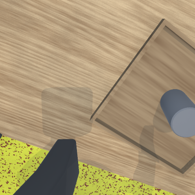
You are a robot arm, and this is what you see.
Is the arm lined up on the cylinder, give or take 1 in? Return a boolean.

false

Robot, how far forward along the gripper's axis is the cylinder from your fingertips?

about 2.5 in

